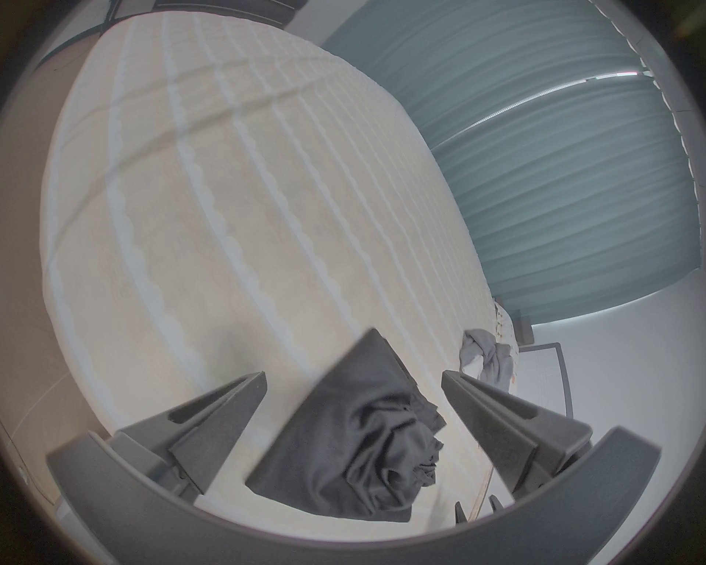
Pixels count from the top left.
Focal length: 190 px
Distance of pixel (341,428) relative to pixel (435,383)?
[1] 13 centimetres
[2] 26 centimetres
[2] 26 centimetres
Of pixel (359,211) and pixel (340,409), which has the smaller depth?
[1] pixel (359,211)
[2] pixel (340,409)
[2] pixel (340,409)
Less than 9 centimetres between the lens and pixel (249,283)?
[1] Yes
[2] No
[2] No
